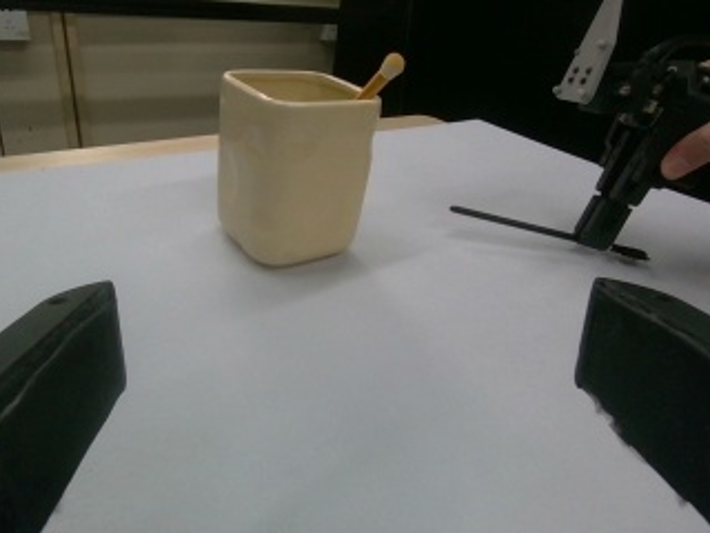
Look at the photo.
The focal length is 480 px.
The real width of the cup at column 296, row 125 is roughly 0.099 m.
